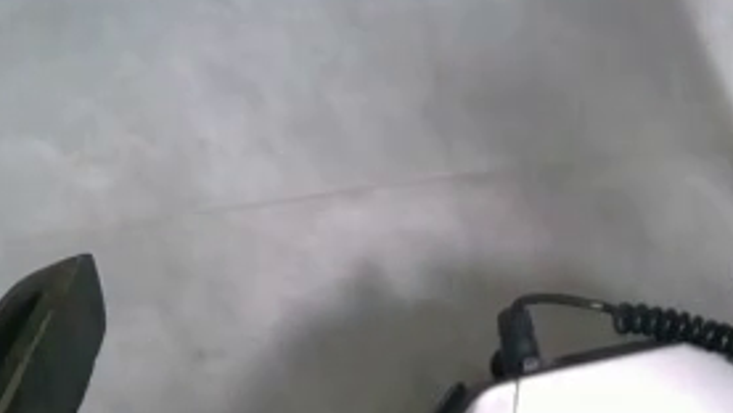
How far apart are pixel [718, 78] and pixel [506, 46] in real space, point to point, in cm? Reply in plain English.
distance from pixel [718, 78] to pixel [506, 46] is roughly 22.2 centimeters
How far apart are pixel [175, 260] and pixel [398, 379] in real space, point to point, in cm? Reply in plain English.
distance from pixel [175, 260] to pixel [398, 379] is roughly 23.6 centimeters
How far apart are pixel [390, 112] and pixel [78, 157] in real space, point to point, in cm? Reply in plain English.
distance from pixel [390, 112] to pixel [78, 157] is roughly 30.1 centimeters
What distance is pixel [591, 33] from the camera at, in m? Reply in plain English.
From where the picture was taken, pixel [591, 33] is about 0.904 meters away.
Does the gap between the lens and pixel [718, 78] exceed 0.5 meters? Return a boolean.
True
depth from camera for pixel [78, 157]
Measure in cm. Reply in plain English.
The estimated depth of pixel [78, 157] from the camera is 82.5 centimeters.
